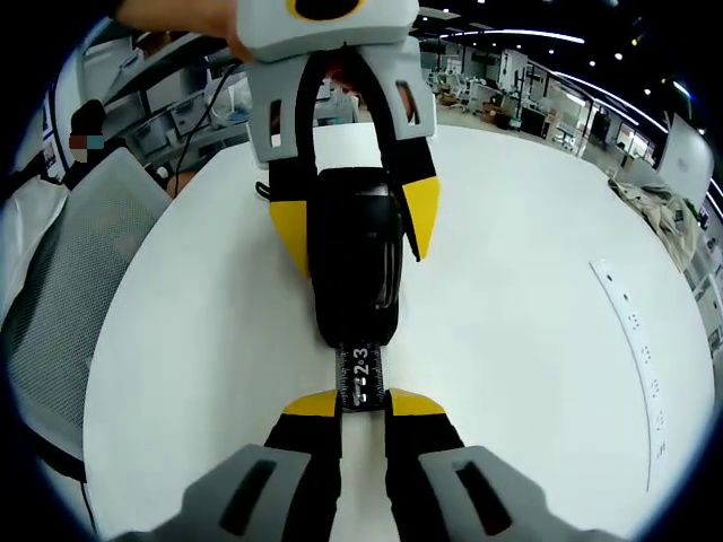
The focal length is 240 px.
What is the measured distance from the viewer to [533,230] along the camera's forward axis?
21.7 cm

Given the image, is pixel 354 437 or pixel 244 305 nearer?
pixel 354 437

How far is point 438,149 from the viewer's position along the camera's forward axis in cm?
34.7

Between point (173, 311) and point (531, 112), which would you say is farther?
point (531, 112)

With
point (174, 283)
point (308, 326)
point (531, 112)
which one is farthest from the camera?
point (531, 112)

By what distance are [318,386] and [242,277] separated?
11.3 centimetres

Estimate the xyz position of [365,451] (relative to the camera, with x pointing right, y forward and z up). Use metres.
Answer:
(0.000, 0.105, -0.093)

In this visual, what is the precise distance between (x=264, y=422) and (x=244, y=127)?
1.054m

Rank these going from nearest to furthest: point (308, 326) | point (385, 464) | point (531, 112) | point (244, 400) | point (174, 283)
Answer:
1. point (385, 464)
2. point (244, 400)
3. point (308, 326)
4. point (174, 283)
5. point (531, 112)

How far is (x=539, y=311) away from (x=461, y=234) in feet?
0.329

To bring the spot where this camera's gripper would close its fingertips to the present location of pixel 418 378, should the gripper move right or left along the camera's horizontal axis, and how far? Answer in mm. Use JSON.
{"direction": "right", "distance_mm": 27}

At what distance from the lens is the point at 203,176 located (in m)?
0.338

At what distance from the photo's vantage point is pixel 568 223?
0.232m

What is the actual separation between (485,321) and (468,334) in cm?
1.8

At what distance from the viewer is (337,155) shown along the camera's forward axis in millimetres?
331

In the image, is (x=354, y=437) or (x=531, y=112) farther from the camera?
(x=531, y=112)

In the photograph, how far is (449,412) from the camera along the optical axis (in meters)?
0.117

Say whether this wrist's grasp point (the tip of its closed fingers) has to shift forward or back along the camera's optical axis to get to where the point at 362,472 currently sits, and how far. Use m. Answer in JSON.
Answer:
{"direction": "back", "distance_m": 0.029}

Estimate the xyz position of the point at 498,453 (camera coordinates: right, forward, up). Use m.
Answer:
(0.078, 0.096, -0.103)

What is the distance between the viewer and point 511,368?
5.08 inches

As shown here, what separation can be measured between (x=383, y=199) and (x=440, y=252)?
108 mm

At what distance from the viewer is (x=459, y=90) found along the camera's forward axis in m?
3.521

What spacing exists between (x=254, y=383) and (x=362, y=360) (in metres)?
0.072

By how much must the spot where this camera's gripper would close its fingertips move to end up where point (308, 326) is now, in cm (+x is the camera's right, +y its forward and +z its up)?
(-4.2, 2.9, 3.0)

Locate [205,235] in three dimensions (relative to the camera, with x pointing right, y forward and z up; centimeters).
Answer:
(-18.1, 22.3, 4.9)

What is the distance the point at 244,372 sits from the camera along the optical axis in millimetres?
133

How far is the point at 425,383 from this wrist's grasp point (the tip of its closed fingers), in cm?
3.1
